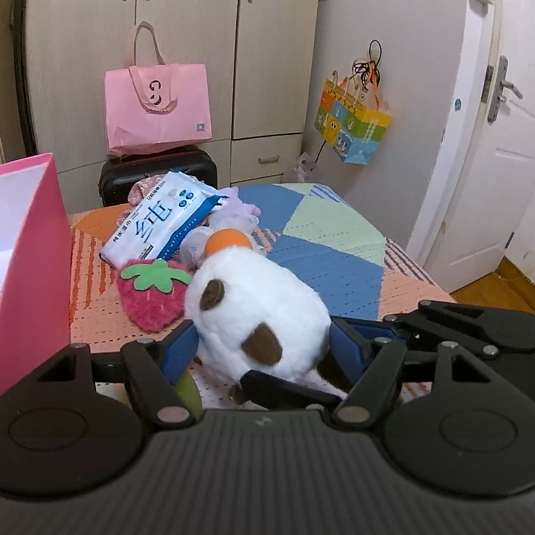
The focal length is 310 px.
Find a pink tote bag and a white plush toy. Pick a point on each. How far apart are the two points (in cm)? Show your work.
Pink tote bag: at (158, 106), depth ≈ 78.1 cm
White plush toy: at (254, 315), depth ≈ 14.2 cm
Difference across the image ≈ 54.1 cm
Depth difference = 78.1 − 14.2 = 63.9 cm
Total distance = √(difference across the image² + depth difference²) = √(54.1² + 63.9²) = 83.7 cm
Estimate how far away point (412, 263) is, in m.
0.33
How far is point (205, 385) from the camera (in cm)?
20.0
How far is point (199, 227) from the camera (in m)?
0.27
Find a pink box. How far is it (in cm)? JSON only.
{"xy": [0, 238], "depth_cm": 27.0}
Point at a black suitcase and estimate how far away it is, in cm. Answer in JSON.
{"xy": [121, 173], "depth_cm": 78.3}
